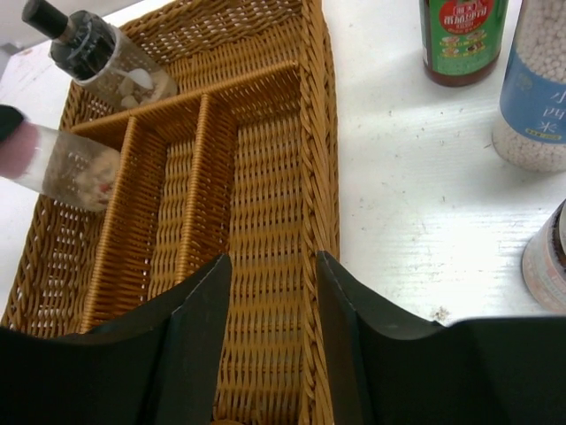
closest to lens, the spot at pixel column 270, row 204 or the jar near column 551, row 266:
The jar near column 551, row 266
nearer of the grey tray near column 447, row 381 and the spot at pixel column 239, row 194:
Not in the image
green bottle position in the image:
column 460, row 41
